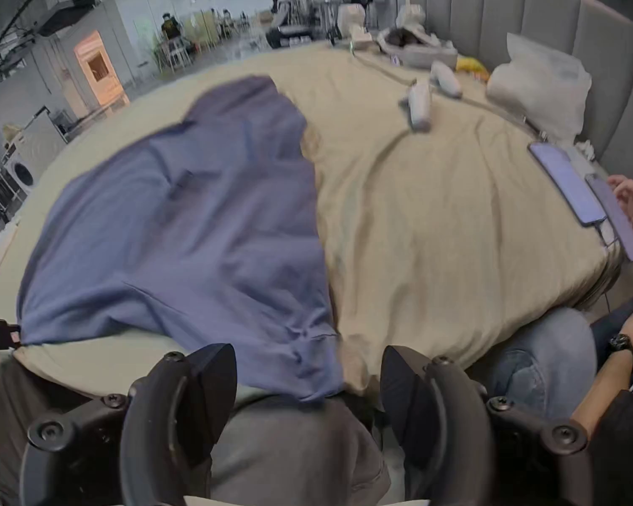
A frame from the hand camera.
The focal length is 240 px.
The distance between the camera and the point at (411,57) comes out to 43 cm.
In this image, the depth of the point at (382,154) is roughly 27 cm.
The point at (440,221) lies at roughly 20 cm from the camera.
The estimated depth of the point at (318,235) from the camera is 21 cm.
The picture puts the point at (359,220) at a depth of 21 cm.
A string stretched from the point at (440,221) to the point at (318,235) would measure 12 cm.
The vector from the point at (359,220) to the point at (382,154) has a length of 11 cm.
